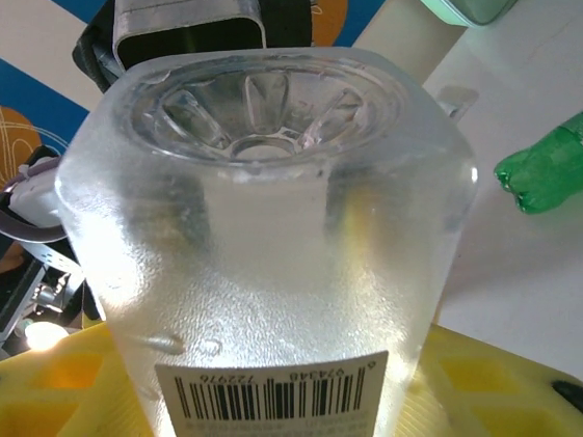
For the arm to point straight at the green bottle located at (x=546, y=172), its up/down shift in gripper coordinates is 7.8 centimetres down.
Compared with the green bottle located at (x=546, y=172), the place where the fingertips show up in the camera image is lower.
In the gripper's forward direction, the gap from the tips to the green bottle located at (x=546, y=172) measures 26.2 centimetres.
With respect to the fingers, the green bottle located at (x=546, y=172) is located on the right.
